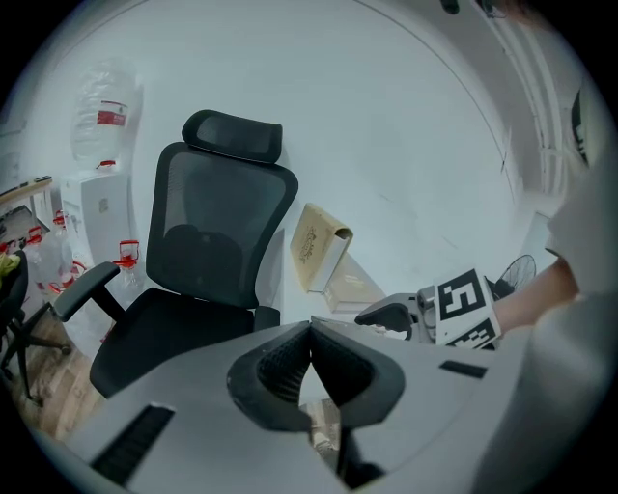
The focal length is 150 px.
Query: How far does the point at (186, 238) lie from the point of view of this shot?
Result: 0.449 metres
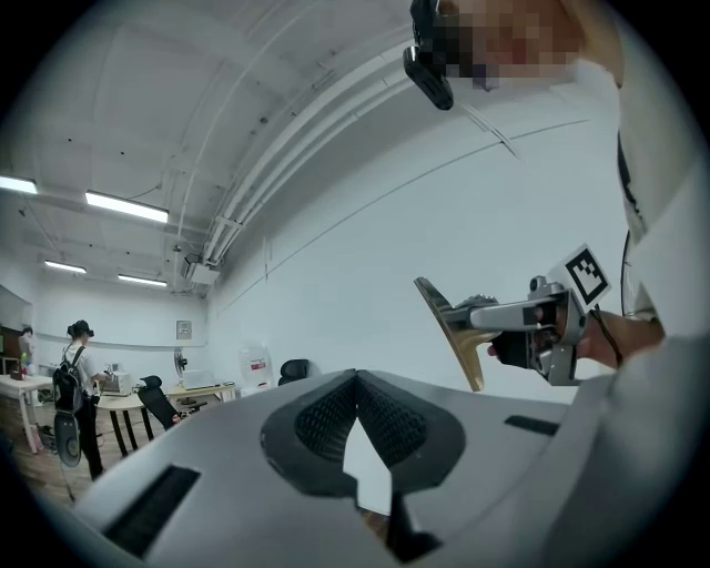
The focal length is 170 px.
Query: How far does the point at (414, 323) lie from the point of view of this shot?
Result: 0.967 metres
